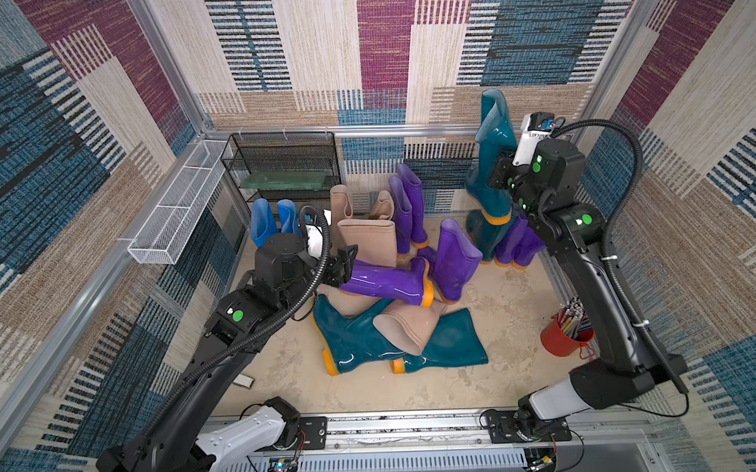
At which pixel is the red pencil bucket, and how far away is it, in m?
(551, 334), 0.916 m
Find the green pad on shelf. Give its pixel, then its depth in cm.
(262, 179), 100.0 cm
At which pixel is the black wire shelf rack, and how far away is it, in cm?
(302, 168), 109.5 cm
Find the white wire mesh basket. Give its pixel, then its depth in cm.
(163, 235), 72.3 cm
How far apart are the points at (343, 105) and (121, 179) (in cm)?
59.2
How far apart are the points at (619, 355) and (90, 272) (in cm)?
92.0
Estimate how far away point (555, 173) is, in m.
0.44
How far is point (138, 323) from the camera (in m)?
0.70
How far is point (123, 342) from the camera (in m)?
0.66
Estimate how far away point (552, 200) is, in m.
0.46
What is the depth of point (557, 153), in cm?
43.5
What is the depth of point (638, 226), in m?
0.77
